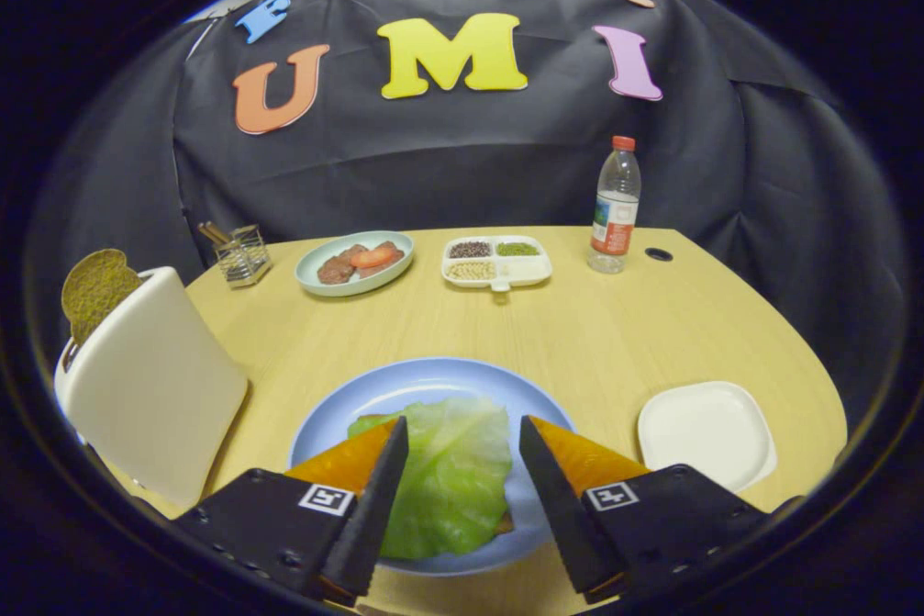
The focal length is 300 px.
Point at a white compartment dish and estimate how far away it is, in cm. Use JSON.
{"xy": [517, 270], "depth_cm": 42.7}
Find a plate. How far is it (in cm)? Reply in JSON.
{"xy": [419, 380], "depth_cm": 24.2}
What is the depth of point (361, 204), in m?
0.684
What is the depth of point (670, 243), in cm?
56.0
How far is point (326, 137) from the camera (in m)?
0.578
